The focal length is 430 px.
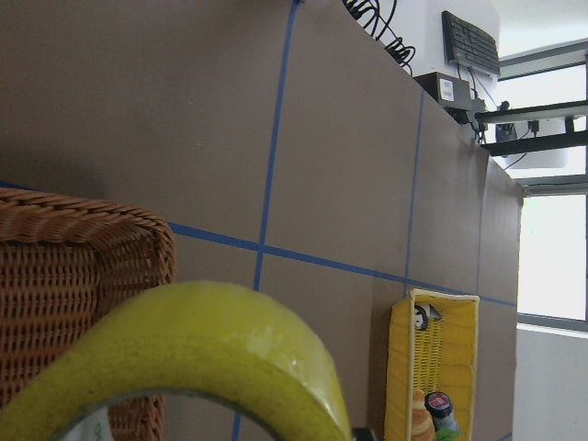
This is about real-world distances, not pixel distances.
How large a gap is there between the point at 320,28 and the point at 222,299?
0.550 metres

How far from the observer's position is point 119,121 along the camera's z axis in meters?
0.390

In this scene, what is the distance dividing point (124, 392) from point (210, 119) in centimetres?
38.6

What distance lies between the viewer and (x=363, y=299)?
0.656 metres

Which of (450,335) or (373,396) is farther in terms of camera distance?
(450,335)

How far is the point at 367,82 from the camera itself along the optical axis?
0.675 metres

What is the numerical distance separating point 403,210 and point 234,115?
38.4 centimetres

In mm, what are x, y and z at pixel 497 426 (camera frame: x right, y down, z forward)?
(502, 505, 1049)

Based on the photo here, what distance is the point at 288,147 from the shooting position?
545mm

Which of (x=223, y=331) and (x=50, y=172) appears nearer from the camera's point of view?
(x=223, y=331)

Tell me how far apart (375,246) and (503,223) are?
1.927 feet

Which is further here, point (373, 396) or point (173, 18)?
point (373, 396)

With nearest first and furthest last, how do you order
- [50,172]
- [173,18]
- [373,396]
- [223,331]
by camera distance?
[223,331] → [50,172] → [173,18] → [373,396]

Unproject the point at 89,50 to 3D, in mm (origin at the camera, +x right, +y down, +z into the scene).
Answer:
(-179, -150, 372)

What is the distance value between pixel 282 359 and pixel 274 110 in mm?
449

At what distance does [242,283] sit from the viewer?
488 millimetres

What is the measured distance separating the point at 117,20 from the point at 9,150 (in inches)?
6.08

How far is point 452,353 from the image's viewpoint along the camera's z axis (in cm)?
85.8

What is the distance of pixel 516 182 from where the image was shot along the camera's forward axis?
1.178 m

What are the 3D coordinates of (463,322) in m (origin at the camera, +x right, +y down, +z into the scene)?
(0.347, 0.206, 0.874)

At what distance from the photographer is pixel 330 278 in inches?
23.70

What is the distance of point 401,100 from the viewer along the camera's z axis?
2.457 ft

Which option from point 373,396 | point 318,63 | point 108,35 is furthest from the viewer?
point 373,396
